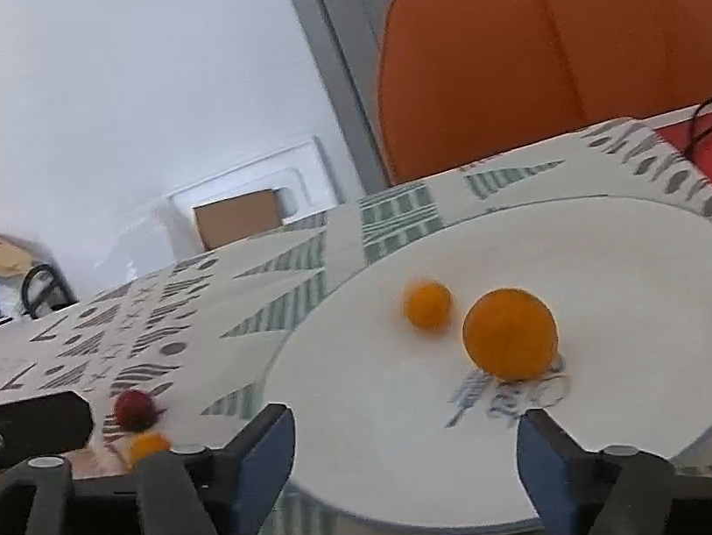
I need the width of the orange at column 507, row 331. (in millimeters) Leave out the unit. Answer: 38
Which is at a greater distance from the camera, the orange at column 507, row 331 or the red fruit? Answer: red fruit
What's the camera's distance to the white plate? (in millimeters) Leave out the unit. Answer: 256
